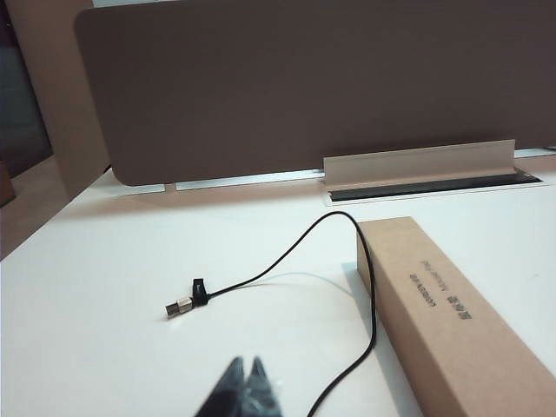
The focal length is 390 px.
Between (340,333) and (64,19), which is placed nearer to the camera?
(340,333)

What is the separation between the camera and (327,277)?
48.0cm

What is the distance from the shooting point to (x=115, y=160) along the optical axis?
788mm

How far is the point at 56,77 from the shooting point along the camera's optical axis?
5.914 ft

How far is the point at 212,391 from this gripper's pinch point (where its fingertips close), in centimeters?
27.2

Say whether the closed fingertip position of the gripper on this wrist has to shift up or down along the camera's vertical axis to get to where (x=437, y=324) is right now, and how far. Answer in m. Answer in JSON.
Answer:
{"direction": "down", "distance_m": 0.048}

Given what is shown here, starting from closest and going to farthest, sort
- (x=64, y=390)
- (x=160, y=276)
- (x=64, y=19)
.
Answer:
(x=64, y=390)
(x=160, y=276)
(x=64, y=19)

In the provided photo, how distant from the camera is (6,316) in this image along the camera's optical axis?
0.463 meters

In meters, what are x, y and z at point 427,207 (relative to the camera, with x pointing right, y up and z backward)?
(0.233, 0.004, -0.647)

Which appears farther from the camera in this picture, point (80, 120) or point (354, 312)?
point (80, 120)

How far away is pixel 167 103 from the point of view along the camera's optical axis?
0.738m

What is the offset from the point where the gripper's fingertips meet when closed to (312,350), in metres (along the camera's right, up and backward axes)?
(0.034, -0.094, -0.276)

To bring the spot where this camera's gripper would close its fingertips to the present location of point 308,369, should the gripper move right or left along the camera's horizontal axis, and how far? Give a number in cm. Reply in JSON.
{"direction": "right", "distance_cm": 3.0}

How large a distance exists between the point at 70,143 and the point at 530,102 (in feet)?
6.271

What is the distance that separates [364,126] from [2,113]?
3.216 m

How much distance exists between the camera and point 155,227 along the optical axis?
0.661m

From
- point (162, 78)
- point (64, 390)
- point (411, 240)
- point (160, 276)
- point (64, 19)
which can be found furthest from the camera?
point (64, 19)

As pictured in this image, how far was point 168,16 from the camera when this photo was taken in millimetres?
670

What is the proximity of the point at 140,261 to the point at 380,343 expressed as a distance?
0.354 meters

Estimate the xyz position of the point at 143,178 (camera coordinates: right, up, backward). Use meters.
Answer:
(-0.289, 0.064, -0.808)

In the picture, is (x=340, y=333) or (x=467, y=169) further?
(x=467, y=169)

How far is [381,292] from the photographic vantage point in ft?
1.262

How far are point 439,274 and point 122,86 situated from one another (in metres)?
0.636

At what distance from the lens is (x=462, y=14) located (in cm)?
68.9

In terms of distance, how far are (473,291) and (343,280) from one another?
17.0 centimetres

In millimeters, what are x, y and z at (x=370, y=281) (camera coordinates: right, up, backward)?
(93, -78, -432)

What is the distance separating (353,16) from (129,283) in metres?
0.560
